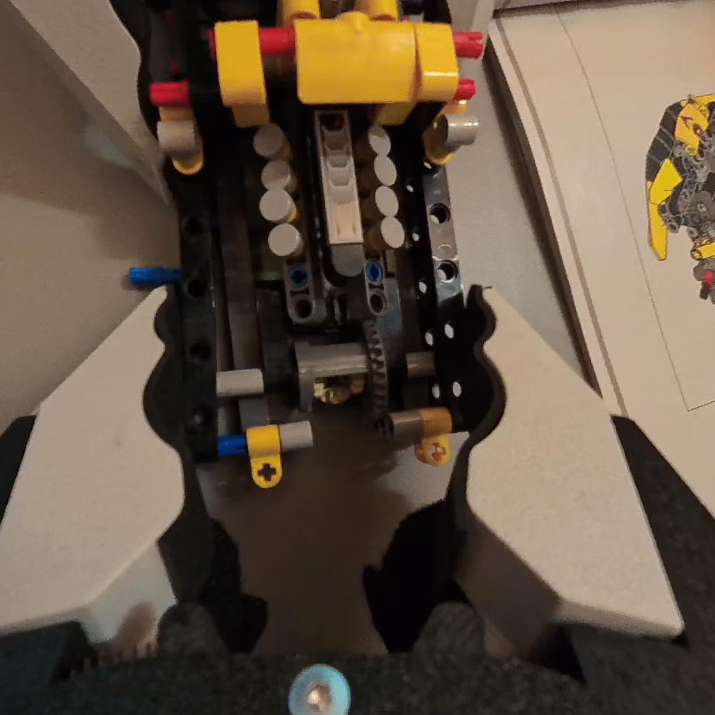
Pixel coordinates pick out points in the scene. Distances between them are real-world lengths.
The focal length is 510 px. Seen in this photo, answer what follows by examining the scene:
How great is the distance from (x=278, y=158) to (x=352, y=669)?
0.363 feet

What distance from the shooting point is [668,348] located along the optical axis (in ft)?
0.613

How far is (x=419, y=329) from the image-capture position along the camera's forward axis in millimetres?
152

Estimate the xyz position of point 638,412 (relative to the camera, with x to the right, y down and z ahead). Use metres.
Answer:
(0.095, 0.018, 0.182)

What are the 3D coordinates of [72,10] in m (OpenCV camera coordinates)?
(-0.055, -0.067, 0.094)

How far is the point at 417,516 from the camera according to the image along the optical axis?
16.0 cm

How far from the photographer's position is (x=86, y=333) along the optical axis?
0.463 feet

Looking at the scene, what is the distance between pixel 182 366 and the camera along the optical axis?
0.421 feet

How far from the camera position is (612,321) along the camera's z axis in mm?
182

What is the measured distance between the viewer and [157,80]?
15.2 cm

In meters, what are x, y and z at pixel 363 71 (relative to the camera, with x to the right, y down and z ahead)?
(0.001, -0.057, 0.101)

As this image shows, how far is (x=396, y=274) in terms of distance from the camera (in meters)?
0.152

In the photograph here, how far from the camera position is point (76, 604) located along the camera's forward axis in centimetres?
6.0
